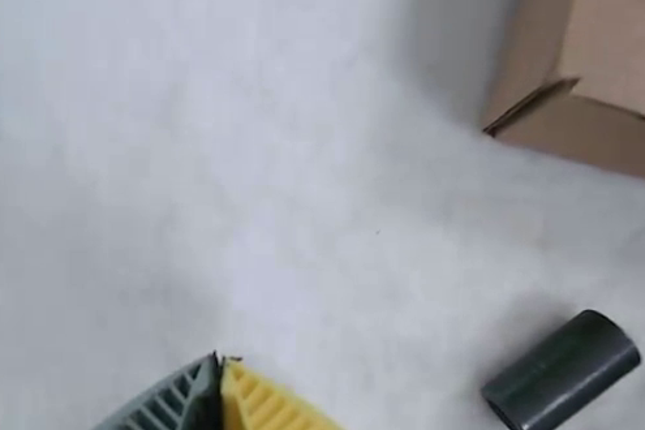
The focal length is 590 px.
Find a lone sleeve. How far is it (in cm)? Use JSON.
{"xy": [559, 375], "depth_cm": 14.1}
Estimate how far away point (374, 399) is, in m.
0.157
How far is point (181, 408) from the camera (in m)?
0.111
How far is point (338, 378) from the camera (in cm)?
15.7
